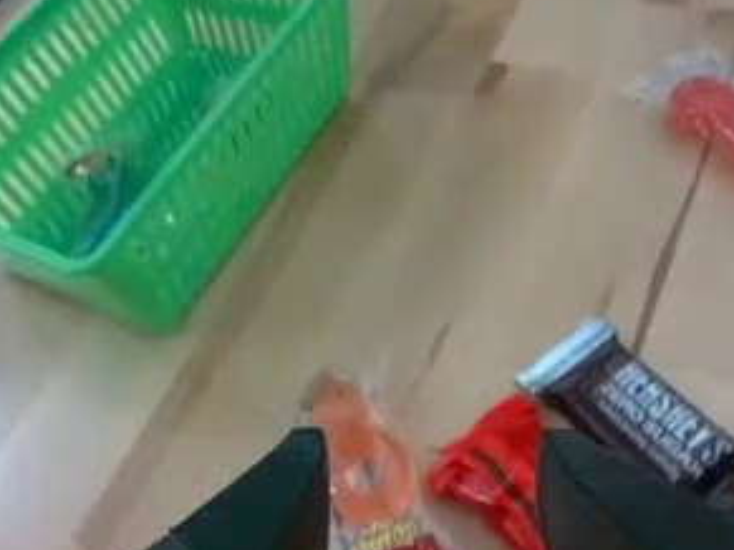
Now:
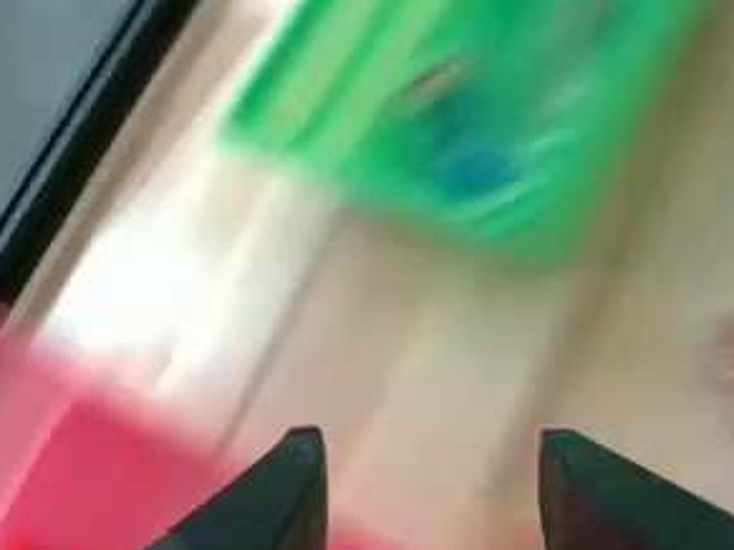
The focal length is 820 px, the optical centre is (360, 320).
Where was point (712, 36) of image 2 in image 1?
[336, 142]
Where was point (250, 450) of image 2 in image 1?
out of view
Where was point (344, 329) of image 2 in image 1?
out of view
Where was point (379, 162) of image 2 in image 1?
[36, 236]
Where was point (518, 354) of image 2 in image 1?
[130, 411]
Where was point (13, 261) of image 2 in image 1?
out of view
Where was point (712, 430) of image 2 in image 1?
hidden
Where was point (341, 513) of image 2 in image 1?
out of view
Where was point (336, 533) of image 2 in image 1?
out of view
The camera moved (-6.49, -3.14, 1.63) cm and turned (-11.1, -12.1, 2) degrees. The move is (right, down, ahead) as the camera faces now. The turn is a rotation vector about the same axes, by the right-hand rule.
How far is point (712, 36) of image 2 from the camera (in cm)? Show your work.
In image 1: (336, 142)
Lens distortion: small
Without the rotation = (336, 142) rotated by (11.1, 12.1, -2) degrees = (506, -41)
Shift in x = 506 - 712 = -206 px
Pixels from centre = 506 - 360 = 146 px
Depth = (focal length · move right - pixels from centre · move ahead) / shift = (820 · (-6.49) - 146 · 1.63) / (-206) = (-5321.8 - 237.98) / (-206) = -5559.78 / (-206) = 27.0 cm
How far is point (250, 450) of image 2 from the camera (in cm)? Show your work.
In image 1: out of view, so can't triangulate
Depth by eye ≈ 27.8 cm
